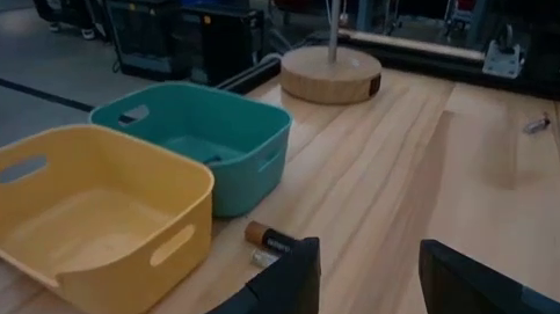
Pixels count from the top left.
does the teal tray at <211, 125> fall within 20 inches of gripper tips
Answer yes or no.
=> Yes.
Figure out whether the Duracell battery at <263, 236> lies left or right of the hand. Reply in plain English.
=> Left.
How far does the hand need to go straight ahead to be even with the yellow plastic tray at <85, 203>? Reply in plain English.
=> About 7 inches.
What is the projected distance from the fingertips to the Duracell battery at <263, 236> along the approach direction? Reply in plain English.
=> 6 inches or so.
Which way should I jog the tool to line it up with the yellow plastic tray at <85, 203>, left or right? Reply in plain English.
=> Left!
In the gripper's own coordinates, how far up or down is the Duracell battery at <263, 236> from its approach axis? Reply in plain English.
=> The TCP, moving up or down in the gripper's frame to center on the Duracell battery at <263, 236>, needs to go 3 inches down.
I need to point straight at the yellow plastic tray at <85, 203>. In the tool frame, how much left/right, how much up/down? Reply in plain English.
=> It's 8 inches to the left and 2 inches down.
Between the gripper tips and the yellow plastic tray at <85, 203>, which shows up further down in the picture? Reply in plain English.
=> In the picture, the gripper tips appear further down.
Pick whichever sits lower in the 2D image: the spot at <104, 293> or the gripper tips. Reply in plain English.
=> In the 2D image, the spot at <104, 293> appears lower than the gripper tips.
